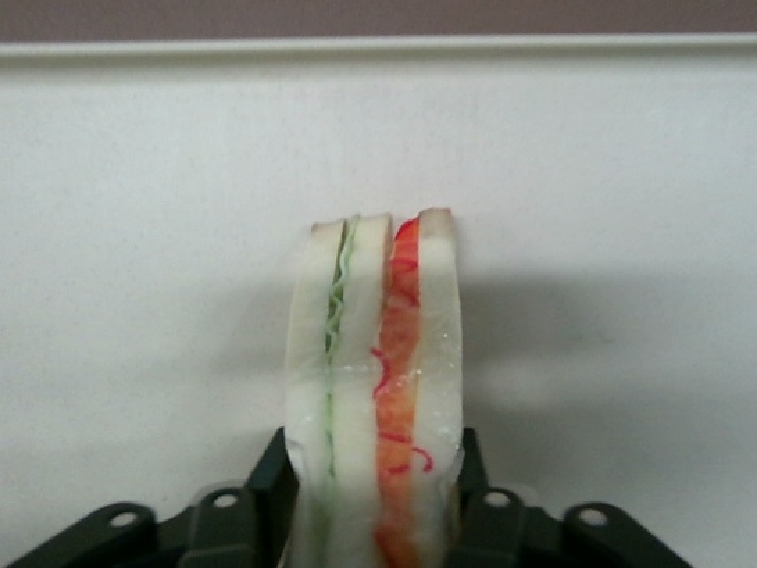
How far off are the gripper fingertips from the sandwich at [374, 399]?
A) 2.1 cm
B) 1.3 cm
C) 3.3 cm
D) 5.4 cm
C
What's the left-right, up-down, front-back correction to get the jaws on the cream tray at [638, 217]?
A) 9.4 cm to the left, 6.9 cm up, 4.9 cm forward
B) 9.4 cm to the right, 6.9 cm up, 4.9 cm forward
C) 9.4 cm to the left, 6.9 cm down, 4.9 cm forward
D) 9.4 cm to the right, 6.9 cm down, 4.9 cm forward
B
